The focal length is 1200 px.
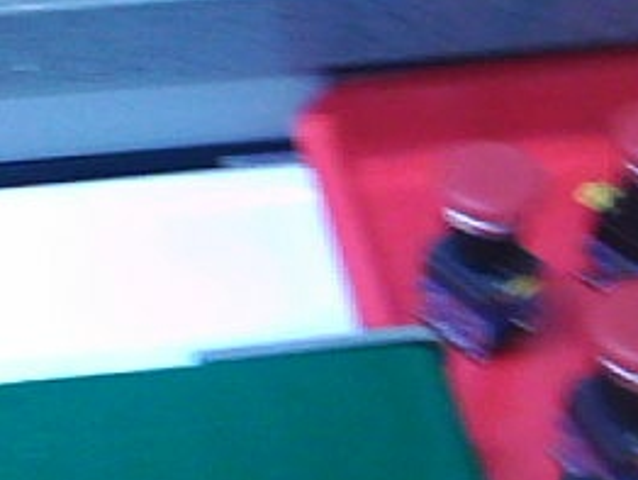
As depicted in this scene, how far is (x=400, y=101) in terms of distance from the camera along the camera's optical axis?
0.529 m

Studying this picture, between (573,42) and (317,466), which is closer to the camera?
(317,466)

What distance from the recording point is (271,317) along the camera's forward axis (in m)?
0.478

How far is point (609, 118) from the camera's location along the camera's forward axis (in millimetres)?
553

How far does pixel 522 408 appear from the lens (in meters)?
0.444

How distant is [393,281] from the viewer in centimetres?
49.2

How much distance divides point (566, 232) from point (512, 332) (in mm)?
73

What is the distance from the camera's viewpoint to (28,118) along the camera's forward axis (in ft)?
1.681

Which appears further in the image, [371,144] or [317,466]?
[371,144]

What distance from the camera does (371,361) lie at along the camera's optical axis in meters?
0.368

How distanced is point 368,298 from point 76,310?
12.0cm

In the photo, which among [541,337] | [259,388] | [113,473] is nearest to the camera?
[113,473]

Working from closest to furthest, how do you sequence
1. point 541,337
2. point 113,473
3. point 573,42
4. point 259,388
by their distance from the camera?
point 113,473, point 259,388, point 541,337, point 573,42

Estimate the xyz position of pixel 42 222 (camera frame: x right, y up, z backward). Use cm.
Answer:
(-12.0, 0.8, -51.2)

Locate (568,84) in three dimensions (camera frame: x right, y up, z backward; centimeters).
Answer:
(10.7, 6.7, -53.9)

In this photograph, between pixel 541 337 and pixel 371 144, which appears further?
pixel 371 144

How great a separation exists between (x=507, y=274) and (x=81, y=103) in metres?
0.197

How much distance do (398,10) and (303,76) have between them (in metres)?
0.051

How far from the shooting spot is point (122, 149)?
538 millimetres

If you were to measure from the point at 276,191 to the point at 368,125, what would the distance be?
0.163ft

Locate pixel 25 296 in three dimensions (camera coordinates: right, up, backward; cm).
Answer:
(-12.0, -2.3, -48.1)

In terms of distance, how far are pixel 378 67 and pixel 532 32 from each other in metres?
0.064

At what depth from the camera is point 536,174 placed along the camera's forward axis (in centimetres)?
42.1
